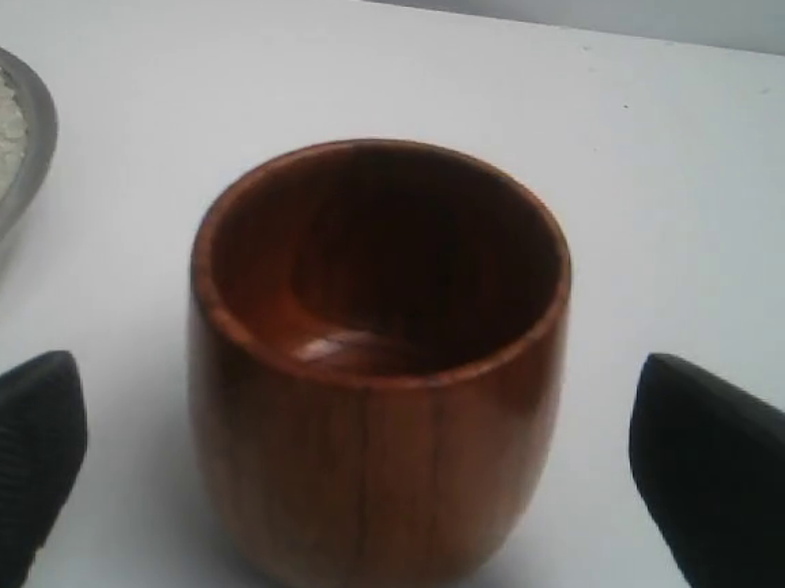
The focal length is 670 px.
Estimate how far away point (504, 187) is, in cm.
13.4
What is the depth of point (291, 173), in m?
0.14
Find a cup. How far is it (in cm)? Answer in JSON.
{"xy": [378, 309], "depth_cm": 16.9}
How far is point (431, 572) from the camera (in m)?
0.12
